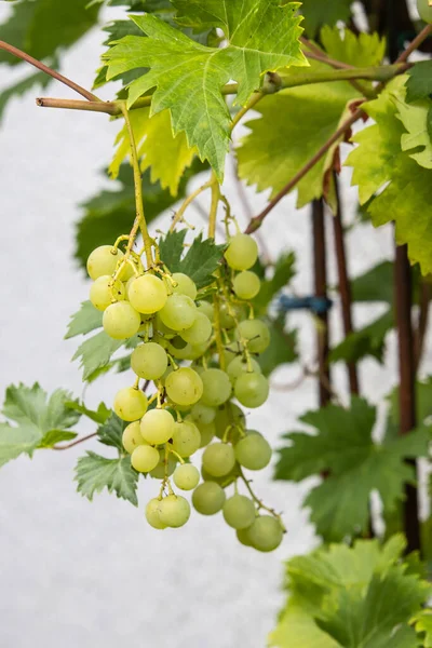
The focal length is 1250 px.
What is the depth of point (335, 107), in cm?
78.9
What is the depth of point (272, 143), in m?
0.802
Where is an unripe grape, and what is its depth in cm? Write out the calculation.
Location: (147, 294)
Endpoints: (136, 278), (159, 310)
Span in the image = sqrt((159 - 136)^2 + (310 - 278)^2) = 39 px
Real span: about 1.7 cm
Depth = focal length * real span / span in the image = 1250 * 1.7 / 39 = 54.5 cm
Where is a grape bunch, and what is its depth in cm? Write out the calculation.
Location: (191, 382)
Endpoints: (154, 244), (241, 542)
Span in the image = sqrt((241 - 154)^2 + (542 - 244)^2) = 310 px
Real span: about 15.1 cm
Depth = focal length * real span / span in the image = 1250 * 15.1 / 310 = 60.9 cm
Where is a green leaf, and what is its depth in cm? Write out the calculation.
Location: (207, 65)
Endpoints: (130, 104), (298, 19)
Span in the image = sqrt((298 - 130)^2 + (104 - 19)^2) = 188 px
Real span: about 8.9 cm
Depth = focal length * real span / span in the image = 1250 * 8.9 / 188 = 59.2 cm
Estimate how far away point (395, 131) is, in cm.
66.9
